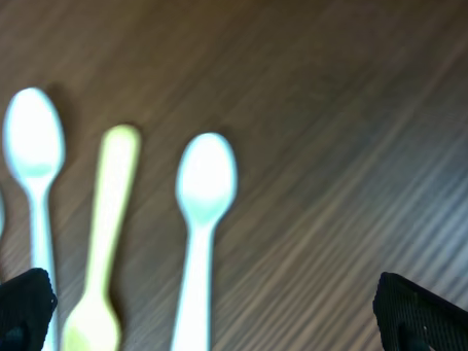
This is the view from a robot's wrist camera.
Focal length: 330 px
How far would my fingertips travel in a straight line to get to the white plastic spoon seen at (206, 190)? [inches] About 4.4 inches from the white plastic spoon seen at (206, 190).
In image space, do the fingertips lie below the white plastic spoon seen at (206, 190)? Yes.
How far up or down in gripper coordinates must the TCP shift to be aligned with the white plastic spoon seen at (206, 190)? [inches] For the arm to point straight at the white plastic spoon seen at (206, 190), its up/down shift in the end effector's frame is 1.1 inches down.
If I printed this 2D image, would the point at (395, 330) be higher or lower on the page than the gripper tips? The point at (395, 330) is lower in the 2D image.
